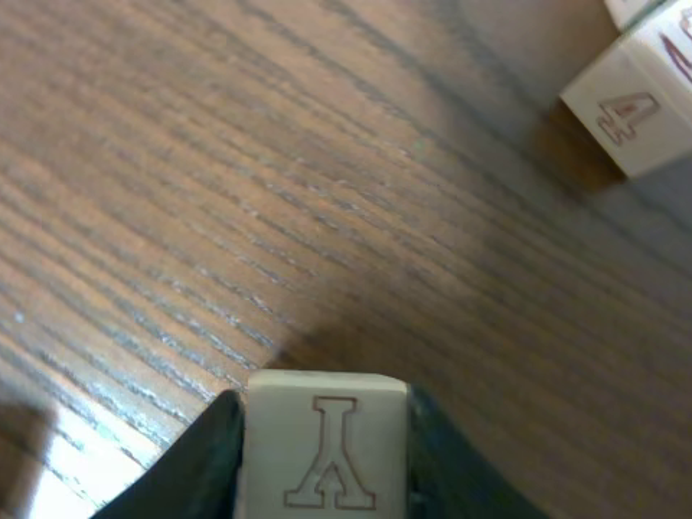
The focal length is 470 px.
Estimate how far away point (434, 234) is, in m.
0.12
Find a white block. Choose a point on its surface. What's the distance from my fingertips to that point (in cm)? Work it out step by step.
Where the fingertips would meet: at (313, 429), depth ≈ 9.5 cm
White block: at (326, 418), depth ≈ 8.3 cm
Forward = object depth − fingertip depth = 8.3 − 9.5 = -1.2 cm
Right of the fingertips ≈ 0.2 cm
Down from the fingertips ≈ -0.6 cm
Total distance = √(forward² + right² + down²) = √((-1.2)² + 0.2² + (-0.6)²) = 1.4 cm
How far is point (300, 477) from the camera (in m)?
0.08
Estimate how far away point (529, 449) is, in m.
0.12
